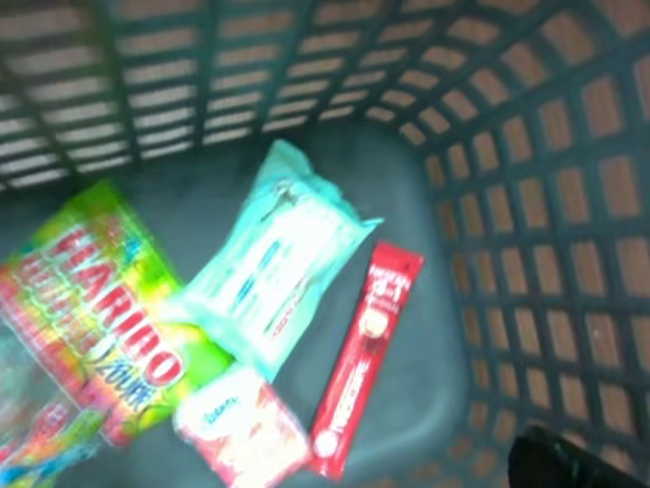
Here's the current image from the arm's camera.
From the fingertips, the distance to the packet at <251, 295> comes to 20.3 cm.
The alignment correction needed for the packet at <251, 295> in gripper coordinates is 0.2 cm to the left and 6.6 cm down.
